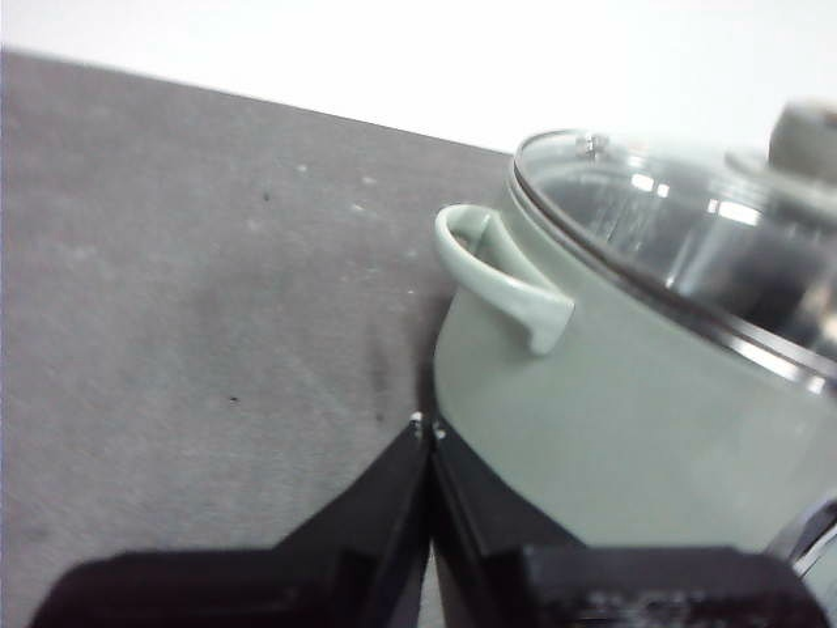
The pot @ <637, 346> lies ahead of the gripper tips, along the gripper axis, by 0.06m.
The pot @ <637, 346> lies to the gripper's right.
